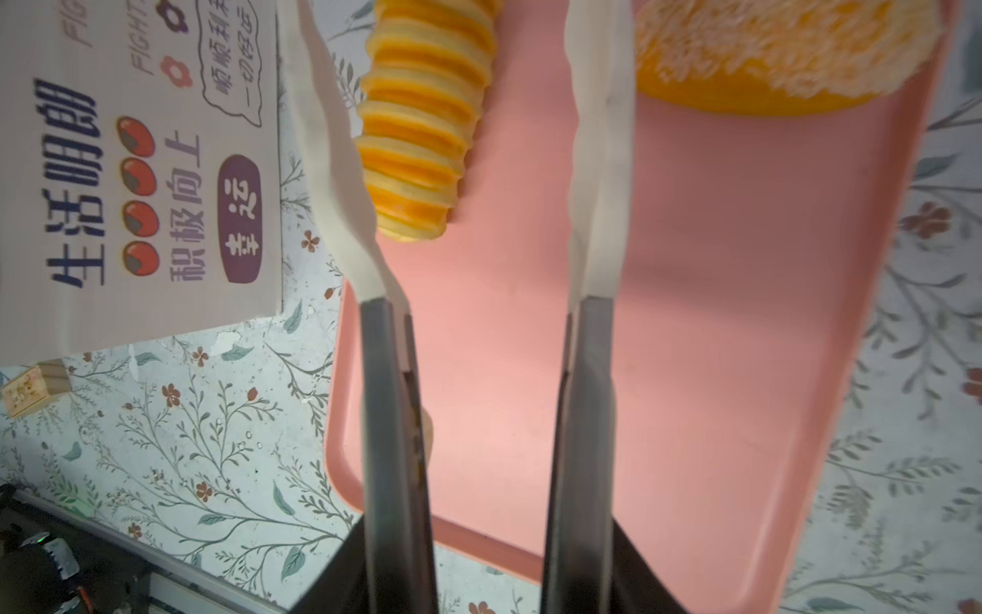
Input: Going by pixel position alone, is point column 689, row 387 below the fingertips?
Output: no
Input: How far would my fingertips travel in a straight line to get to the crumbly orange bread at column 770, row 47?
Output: around 176mm
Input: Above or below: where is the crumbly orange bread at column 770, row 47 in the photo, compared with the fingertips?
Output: above
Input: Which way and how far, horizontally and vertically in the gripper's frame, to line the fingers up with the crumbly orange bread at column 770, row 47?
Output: 107mm to the right and 108mm up
